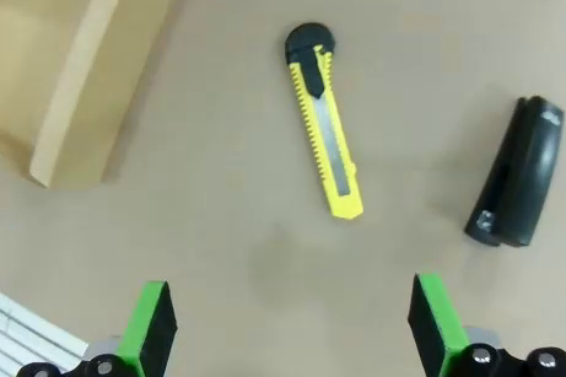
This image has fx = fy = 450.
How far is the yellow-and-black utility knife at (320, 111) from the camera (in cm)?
33.2
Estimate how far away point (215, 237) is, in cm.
33.0
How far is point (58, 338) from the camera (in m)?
1.028
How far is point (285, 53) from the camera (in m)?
0.329
